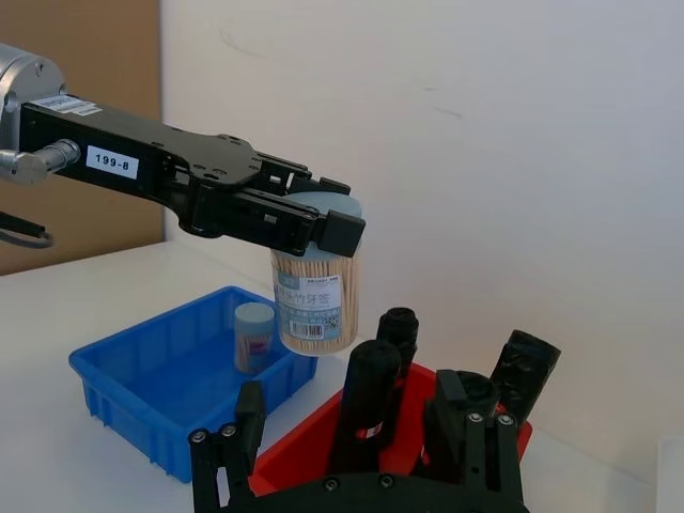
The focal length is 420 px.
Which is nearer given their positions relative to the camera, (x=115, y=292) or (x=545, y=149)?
(x=545, y=149)

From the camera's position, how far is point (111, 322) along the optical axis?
1.978 ft

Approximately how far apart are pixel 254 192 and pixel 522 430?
373mm

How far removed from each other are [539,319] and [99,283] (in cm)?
66.3

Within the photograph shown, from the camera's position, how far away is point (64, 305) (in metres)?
0.63

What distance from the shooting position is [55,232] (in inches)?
28.46

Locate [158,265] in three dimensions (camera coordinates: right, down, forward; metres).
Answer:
(-0.336, 0.015, 0.777)

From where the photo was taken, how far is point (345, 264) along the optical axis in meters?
0.21

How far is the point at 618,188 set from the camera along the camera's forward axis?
0.41 metres

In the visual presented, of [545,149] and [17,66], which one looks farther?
[545,149]

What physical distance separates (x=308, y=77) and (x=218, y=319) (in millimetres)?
362

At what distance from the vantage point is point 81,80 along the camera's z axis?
664 mm

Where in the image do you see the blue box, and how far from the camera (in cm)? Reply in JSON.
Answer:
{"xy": [139, 410], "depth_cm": 37.0}

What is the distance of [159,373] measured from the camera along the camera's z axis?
0.51 metres

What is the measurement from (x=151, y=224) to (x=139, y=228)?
0.081 ft

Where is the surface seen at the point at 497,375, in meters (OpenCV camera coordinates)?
(0.152, 0.115, 0.407)

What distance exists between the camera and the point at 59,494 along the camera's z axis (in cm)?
36.6

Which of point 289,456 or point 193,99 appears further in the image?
point 193,99
